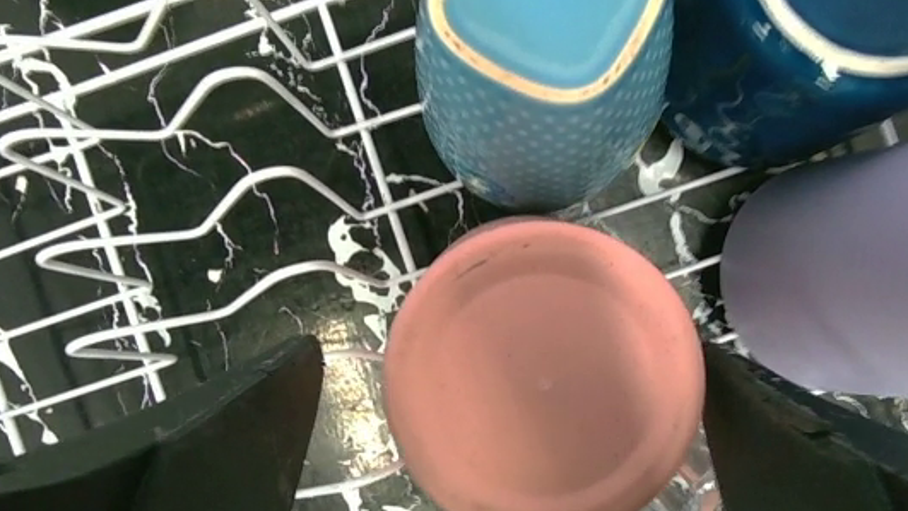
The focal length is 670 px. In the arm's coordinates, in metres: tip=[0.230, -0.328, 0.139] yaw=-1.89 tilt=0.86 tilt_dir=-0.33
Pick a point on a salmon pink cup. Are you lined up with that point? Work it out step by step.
Salmon pink cup: at (544, 376)
Going straight down, the gripper lands at: (508, 360)
Offset right in the image ≈ 0.007 m
Offset up in the image ≈ 0.001 m
Image right, in the arm's axes = (cos(yaw), sin(yaw)) = (cos(-1.89), sin(-1.89)) = (-0.314, -0.949)
Image up, in the arm's axes = (-sin(yaw), cos(yaw)) = (0.949, -0.314)
Move = offset right × image right + offset up × image up = 0.007 × (-0.314, -0.949) + 0.001 × (0.949, -0.314) = (-0.001, -0.007) m
Goal = tip + move = (0.230, -0.328) + (-0.001, -0.007) = (0.229, -0.335) m
Length of the move = √((-0.001)² + (-0.007)²) = 0.007 m
Lined up (within 0.02 m)? 0.007 < 0.02, so yes
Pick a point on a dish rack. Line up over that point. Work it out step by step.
Dish rack: at (156, 226)
Going straight down, the gripper lands at: (508, 360)
Offset right in the image ≈ -0.148 m
Offset up in the image ≈ 0.039 m
Image right, in the arm's axes = (cos(yaw), sin(yaw)) = (cos(-1.89), sin(-1.89)) = (-0.314, -0.949)
Image up, in the arm's axes = (-sin(yaw), cos(yaw)) = (0.949, -0.314)
Move = offset right × image right + offset up × image up = -0.148 × (-0.314, -0.949) + 0.039 × (0.949, -0.314) = (0.083, 0.128) m
Goal = tip + move = (0.230, -0.328) + (0.083, 0.128) = (0.313, -0.200) m
Length of the move = √(0.083² + 0.128²) = 0.153 m
Lined up before moving (within 0.02 m)? 0.153 ≥ 0.02, so no
